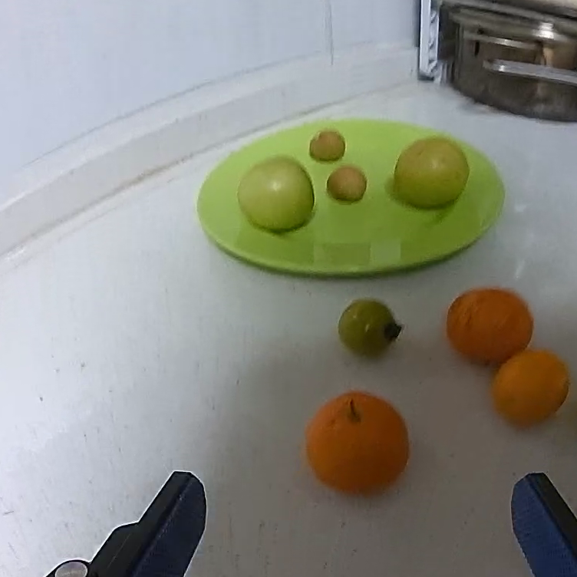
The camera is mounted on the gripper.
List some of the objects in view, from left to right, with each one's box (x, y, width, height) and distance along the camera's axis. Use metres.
- green oval plate: [197, 119, 307, 156], 0.304 m
- green tomato: [237, 156, 78, 76], 0.281 m
- orange fruit: [305, 391, 104, 103], 0.173 m
- green tomato: [338, 299, 64, 58], 0.227 m
- green tomato: [393, 137, 77, 72], 0.295 m
- orange fruit: [446, 288, 87, 77], 0.212 m
- orange fruit: [491, 349, 79, 78], 0.195 m

